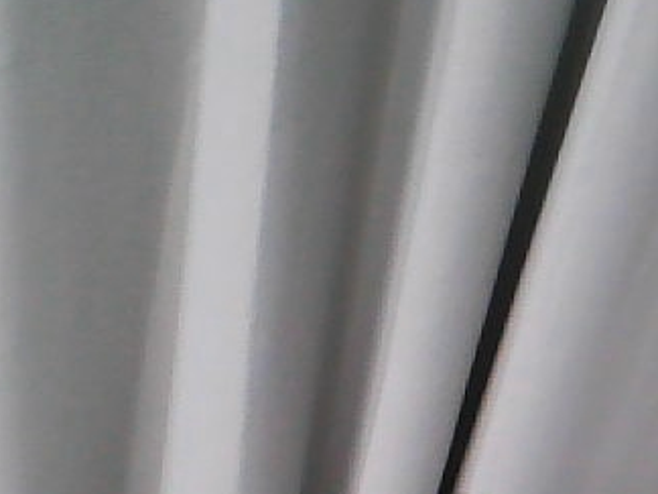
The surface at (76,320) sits 0.533 m from the camera.
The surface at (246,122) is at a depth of 0.436 m.
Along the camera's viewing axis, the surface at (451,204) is 0.418 m out.
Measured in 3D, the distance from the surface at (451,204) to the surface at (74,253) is 0.206 m.
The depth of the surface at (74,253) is 0.519 m.
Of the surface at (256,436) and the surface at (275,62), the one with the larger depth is the surface at (256,436).
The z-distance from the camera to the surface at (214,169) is 0.460 m.
